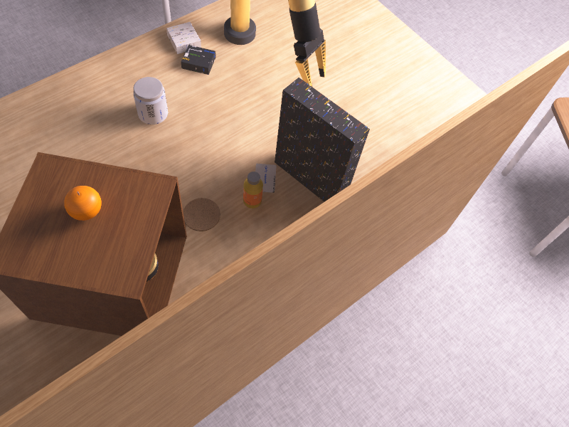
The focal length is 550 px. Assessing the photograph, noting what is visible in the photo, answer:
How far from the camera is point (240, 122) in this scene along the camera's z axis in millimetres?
1533

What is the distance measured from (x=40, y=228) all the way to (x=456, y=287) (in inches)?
61.36

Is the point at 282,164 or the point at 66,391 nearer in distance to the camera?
the point at 66,391

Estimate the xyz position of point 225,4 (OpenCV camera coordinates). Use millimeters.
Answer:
(-186, -660, 1755)

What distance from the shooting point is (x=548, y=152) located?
8.070 feet

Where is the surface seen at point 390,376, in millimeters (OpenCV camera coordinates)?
(365, 564, 1918)

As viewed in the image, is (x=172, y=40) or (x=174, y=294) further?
(x=172, y=40)

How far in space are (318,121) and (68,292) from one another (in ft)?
2.021

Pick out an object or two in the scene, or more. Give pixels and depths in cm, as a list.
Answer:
- card (267,176): 145.1 cm
- bottle (252,190): 133.2 cm
- box (198,60): 159.4 cm

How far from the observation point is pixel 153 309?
124.7 centimetres

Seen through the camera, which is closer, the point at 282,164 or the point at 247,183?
the point at 247,183

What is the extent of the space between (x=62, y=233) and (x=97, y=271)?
106mm

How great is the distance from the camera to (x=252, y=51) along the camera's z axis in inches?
65.58

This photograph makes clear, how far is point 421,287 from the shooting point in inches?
82.39

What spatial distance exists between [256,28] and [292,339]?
0.979 m

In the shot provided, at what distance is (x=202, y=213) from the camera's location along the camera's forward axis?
4.526 ft

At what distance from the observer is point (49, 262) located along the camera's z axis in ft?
3.304

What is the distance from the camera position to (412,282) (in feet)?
6.884
